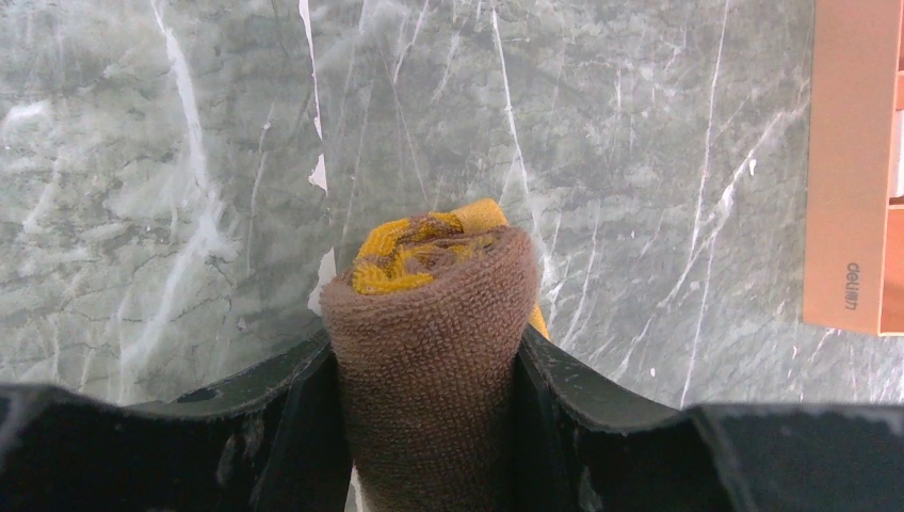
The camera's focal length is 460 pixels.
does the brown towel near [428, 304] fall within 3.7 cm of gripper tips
No.
